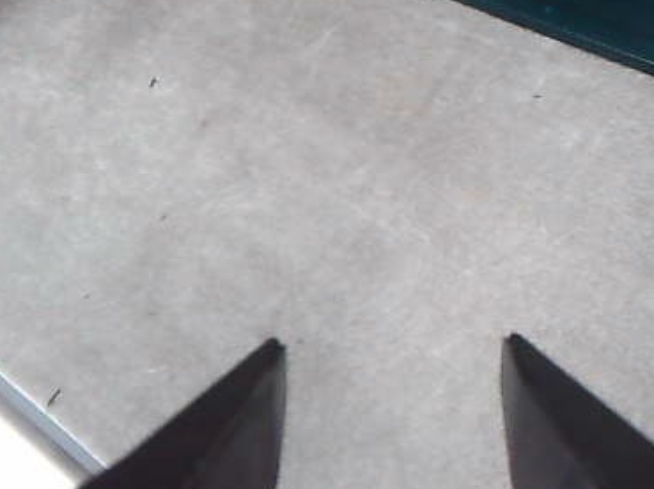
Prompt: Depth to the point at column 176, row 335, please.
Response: 0.364 m, roughly.

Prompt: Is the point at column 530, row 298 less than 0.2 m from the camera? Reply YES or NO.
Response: NO

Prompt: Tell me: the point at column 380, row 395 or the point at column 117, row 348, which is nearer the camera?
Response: The point at column 380, row 395, I think.

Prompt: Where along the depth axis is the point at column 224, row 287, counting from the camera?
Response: I'd estimate 0.363 m.

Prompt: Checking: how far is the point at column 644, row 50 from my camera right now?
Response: 0.320 m or so.

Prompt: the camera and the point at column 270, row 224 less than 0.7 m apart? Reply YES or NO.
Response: YES

